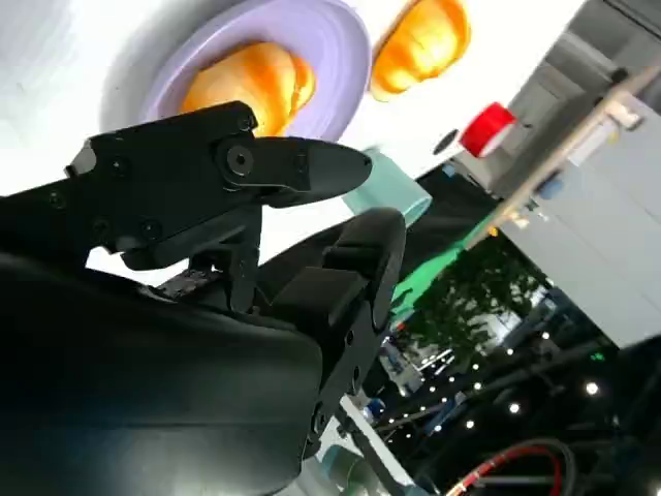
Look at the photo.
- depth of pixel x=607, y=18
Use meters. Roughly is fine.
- 1.9 m
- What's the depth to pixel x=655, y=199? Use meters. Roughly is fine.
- 2.0 m
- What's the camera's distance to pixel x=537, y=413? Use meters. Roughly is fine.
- 4.8 m
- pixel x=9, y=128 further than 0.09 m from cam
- yes
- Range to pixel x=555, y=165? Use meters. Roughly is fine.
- 1.8 m
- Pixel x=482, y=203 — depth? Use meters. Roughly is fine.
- 1.1 m
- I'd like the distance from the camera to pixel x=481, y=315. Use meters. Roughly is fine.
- 4.2 m
